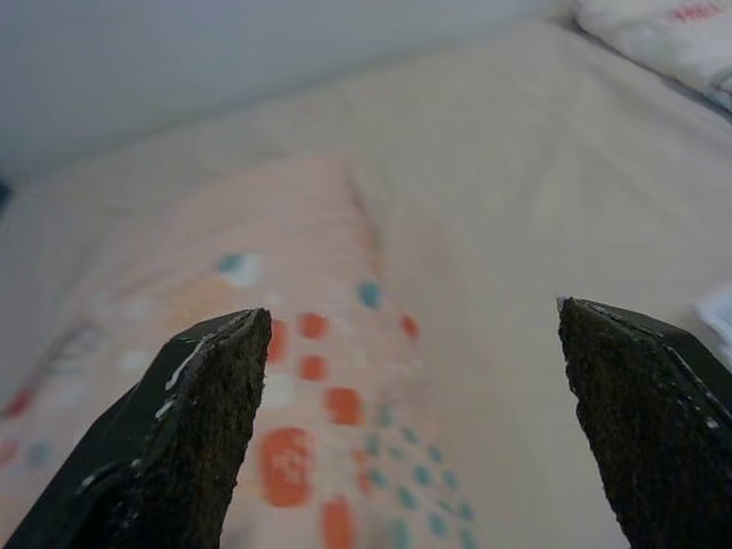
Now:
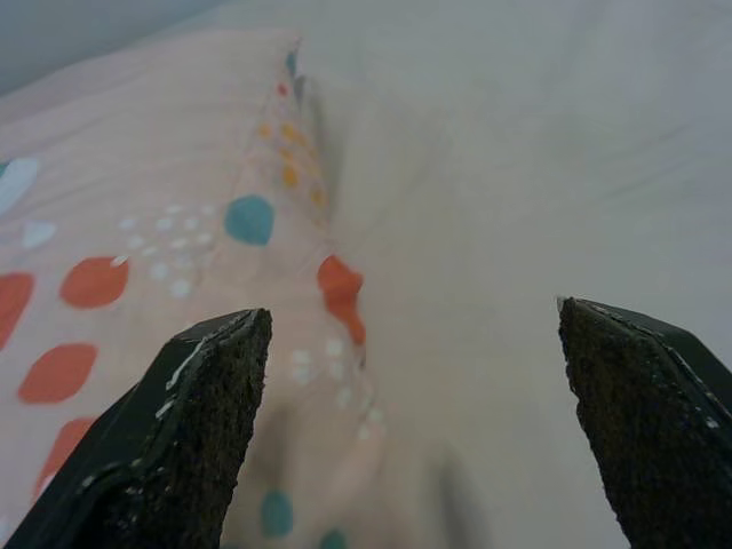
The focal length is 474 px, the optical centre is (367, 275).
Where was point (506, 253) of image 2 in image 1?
[488, 316]
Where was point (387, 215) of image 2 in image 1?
[414, 288]
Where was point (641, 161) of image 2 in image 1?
[561, 269]
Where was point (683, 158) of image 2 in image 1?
[583, 269]
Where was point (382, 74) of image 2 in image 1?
[402, 189]
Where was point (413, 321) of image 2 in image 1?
[436, 353]
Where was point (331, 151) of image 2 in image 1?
[372, 240]
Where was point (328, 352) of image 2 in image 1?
[414, 364]
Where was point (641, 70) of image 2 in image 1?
[563, 211]
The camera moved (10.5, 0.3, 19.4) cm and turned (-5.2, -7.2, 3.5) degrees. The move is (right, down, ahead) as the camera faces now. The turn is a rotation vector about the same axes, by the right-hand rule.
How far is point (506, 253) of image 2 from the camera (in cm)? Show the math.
In image 1: (488, 316)
Lens distortion: small
With the camera's turn undone = (488, 316) rotated by (5.2, 7.2, -3.5) degrees = (554, 264)
Parallax in x = 554 - 506 = 48 px
Pixels from centre = 554 - 367 = 187 px
Depth = (focal length * move right - pixels from centre * move ahead) / parallax = (474 * 10.5 - 187 * 19.4) / 48 = (4977 - 3627.8) / 48 = 1349.2 / 48 = 28.1 cm
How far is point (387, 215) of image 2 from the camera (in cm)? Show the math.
In image 1: (414, 288)
Lens distortion: small
With the camera's turn undone = (414, 288) rotated by (5.2, 7.2, -3.5) degrees = (475, 240)
Parallax in x = 475 - 387 = 88 px
Pixels from centre = 475 - 367 = 108 px
Depth = (focal length * move right - pixels from centre * move ahead) / parallax = (474 * 10.5 - 108 * 19.4) / 88 = (4977 - 2095.2) / 88 = 2881.8 / 88 = 32.7 cm
